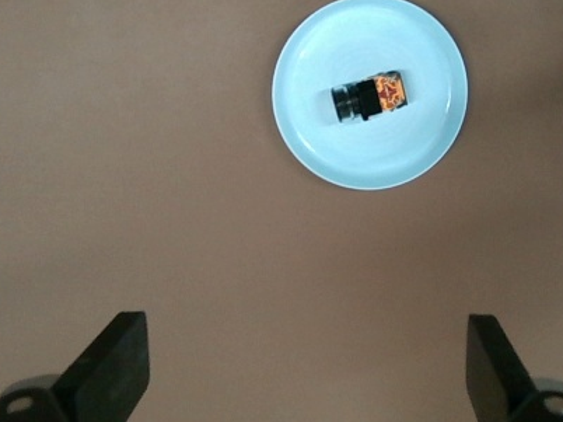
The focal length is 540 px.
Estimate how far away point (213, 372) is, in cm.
59.0
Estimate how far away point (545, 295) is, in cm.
58.0
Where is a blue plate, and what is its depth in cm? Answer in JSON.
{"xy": [360, 37], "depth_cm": 51.9}
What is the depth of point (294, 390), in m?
0.596
